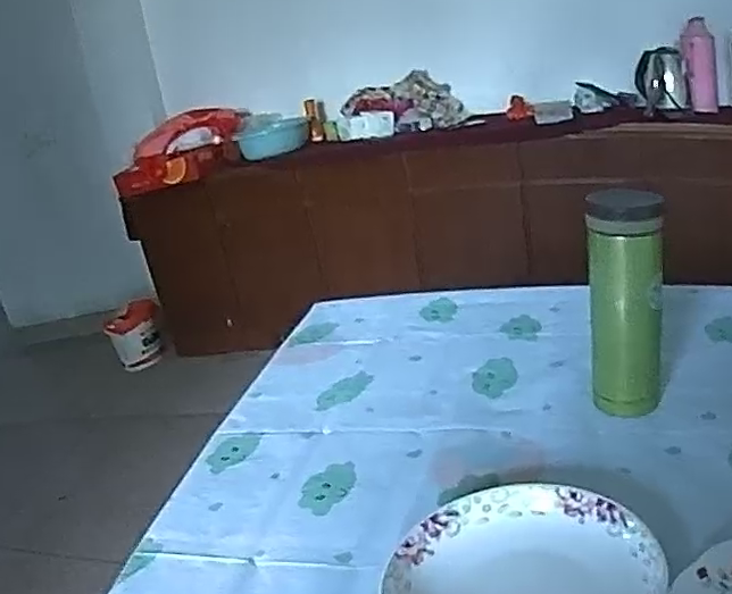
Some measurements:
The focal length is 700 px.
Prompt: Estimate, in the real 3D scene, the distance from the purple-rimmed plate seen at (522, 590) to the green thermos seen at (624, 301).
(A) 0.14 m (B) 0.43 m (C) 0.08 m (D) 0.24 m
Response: D

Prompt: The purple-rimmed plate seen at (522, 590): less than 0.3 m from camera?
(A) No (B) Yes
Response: A

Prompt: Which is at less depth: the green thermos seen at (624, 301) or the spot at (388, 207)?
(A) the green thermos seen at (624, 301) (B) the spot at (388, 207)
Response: A

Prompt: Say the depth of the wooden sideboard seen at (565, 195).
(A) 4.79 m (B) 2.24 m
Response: B

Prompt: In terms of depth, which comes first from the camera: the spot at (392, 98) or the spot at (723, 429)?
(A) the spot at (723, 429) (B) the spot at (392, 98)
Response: A

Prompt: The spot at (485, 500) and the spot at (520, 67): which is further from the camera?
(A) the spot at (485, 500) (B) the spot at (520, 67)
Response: B

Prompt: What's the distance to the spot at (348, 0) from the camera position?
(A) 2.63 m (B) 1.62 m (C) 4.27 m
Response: A

